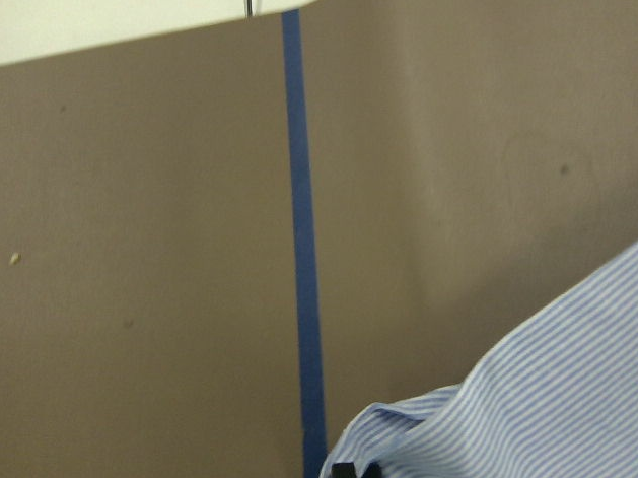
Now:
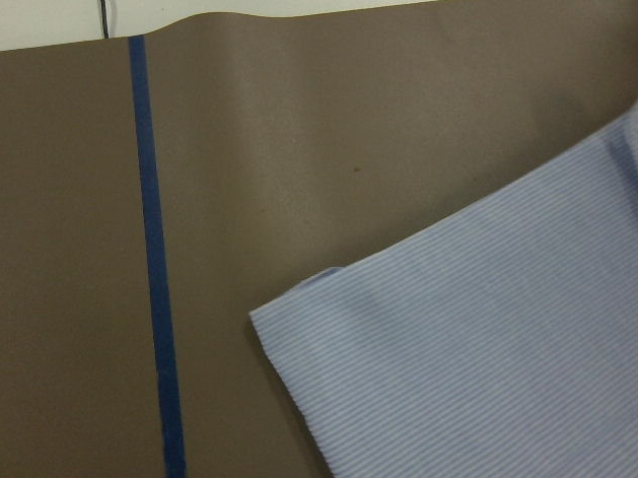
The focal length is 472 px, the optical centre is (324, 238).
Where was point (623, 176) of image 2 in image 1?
out of view
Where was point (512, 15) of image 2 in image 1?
out of view
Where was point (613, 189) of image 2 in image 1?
out of view
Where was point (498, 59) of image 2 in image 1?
out of view
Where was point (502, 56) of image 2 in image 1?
out of view
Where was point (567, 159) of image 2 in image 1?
out of view
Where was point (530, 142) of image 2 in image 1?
out of view
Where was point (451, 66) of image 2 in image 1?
out of view
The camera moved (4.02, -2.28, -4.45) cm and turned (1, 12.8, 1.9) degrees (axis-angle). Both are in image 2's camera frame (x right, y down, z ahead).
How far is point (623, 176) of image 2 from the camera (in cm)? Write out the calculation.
Match in image 1: out of view, so can't triangulate
Depth by eye ≈ 28.8 cm
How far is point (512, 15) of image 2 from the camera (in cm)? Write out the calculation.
Match in image 1: out of view, so can't triangulate
Depth by eye ≈ 32.5 cm
